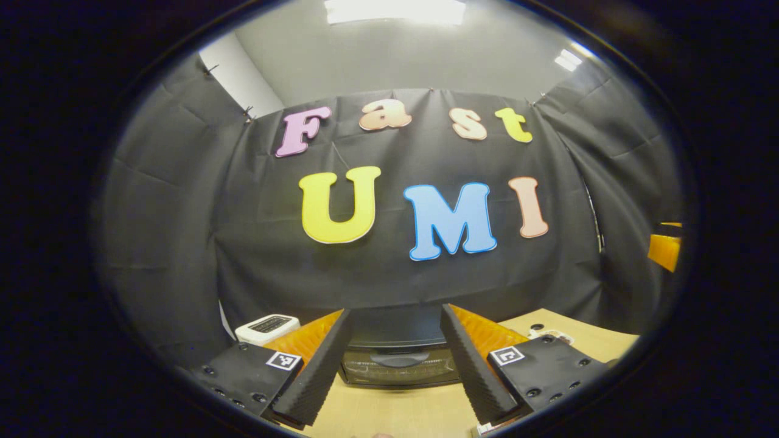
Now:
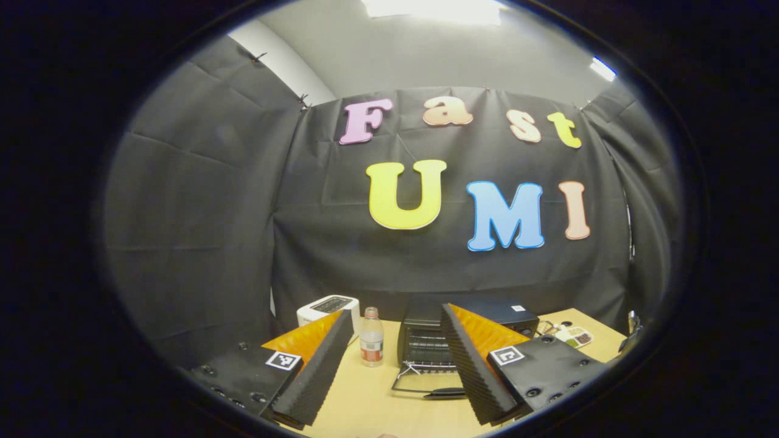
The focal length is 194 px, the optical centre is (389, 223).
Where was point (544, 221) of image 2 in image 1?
[494, 222]
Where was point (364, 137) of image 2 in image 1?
[299, 148]
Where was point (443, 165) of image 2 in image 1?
[377, 172]
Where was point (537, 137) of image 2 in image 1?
[482, 135]
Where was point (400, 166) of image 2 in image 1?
[333, 176]
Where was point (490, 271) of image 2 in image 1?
[439, 280]
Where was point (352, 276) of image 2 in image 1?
[293, 294]
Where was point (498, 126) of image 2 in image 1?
[440, 126]
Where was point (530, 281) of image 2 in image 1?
[487, 287]
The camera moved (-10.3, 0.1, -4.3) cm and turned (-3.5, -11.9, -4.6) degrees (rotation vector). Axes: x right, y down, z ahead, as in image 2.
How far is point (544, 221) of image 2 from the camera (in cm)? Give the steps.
Match in image 1: (494, 222)
Lens distortion: too large to triangulate
Depth by eye ~ 65.3 cm
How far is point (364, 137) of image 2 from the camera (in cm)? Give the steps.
Match in image 1: (299, 148)
Lens distortion: too large to triangulate
Depth by eye ~ 93.7 cm
